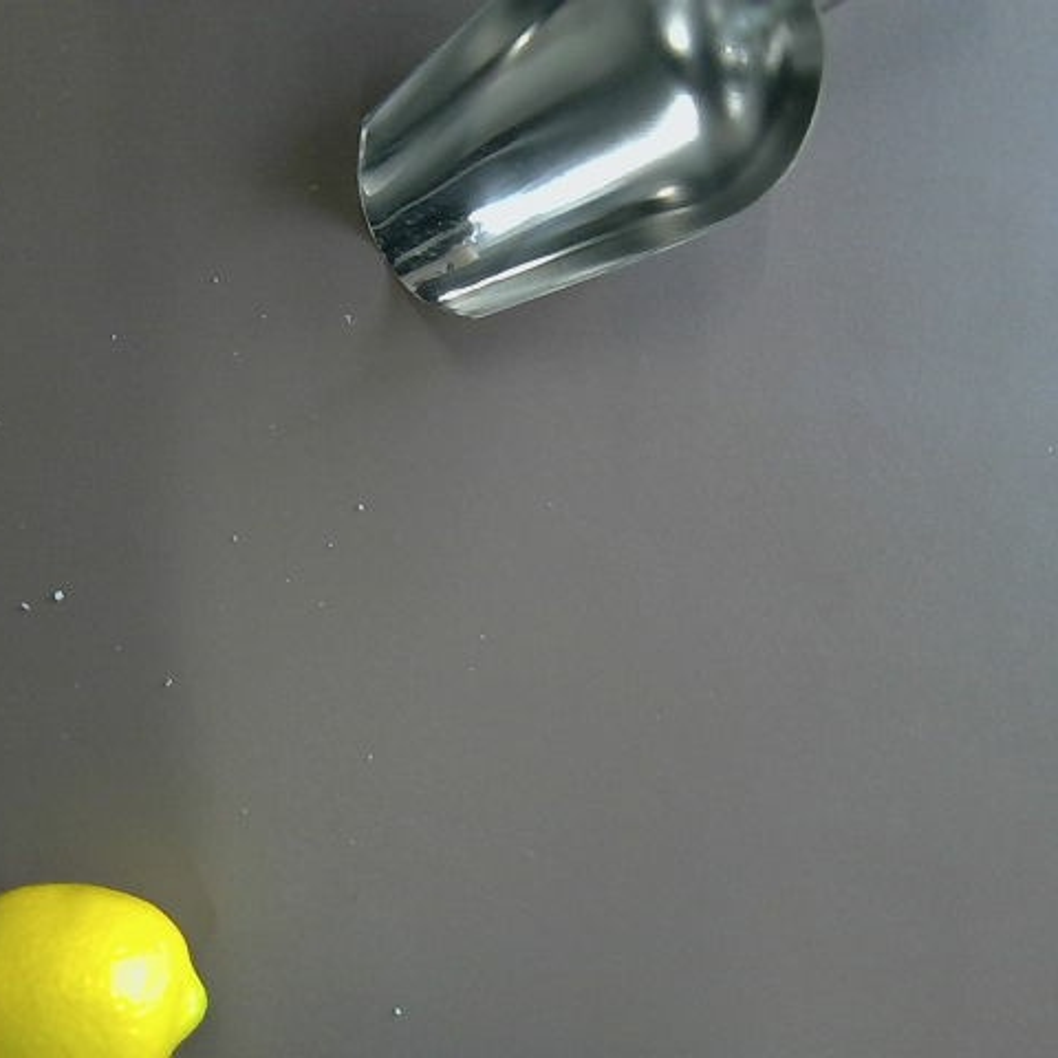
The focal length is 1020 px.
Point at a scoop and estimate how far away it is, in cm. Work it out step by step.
Pixel: (587, 133)
Opposite edges: (358, 158), (794, 158)
Apparent size = 794 − 358 = 436 px
True size ≈ 13.6 cm
Depth = focal length × true size / apparent size = 1020 × 13.6 / 436 = 31.8 cm
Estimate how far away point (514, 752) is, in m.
0.362
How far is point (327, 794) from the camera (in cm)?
35.5
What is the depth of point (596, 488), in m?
0.356
